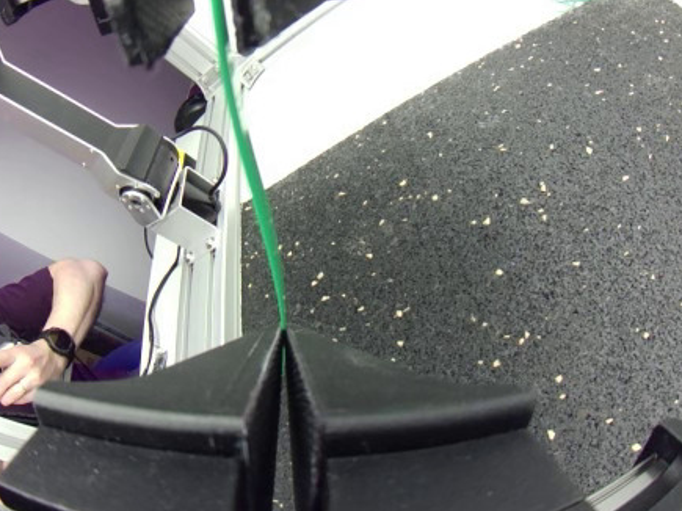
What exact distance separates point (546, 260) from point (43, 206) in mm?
1561

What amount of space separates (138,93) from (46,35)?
0.765 m

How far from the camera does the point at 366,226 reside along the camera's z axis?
303 mm

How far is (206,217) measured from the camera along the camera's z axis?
1.256ft

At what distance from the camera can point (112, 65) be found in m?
1.656

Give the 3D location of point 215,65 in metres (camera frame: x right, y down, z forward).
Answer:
(-0.227, -0.361, 0.574)

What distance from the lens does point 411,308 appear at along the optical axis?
0.250 metres

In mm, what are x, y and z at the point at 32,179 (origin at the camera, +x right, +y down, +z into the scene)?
(-1233, -299, 1015)

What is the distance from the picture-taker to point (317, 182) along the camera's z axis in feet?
1.185

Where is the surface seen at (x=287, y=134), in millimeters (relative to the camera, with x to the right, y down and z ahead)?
(-70, -165, 462)

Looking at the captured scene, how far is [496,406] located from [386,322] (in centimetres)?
21.7

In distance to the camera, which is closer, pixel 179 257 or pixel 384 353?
pixel 384 353

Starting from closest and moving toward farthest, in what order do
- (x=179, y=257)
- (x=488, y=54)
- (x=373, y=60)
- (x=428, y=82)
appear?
(x=488, y=54), (x=428, y=82), (x=373, y=60), (x=179, y=257)

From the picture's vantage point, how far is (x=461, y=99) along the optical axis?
29.6 cm

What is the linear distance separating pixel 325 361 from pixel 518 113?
27.8 centimetres

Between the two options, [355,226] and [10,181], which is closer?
[355,226]

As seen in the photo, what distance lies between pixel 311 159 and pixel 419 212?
7.01 inches

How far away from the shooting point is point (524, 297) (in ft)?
0.679

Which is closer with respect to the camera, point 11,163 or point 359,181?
point 359,181

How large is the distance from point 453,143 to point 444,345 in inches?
6.55

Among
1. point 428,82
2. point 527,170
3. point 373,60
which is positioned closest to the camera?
point 527,170

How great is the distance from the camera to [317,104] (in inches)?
17.76

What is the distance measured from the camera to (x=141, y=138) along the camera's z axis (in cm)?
31.3
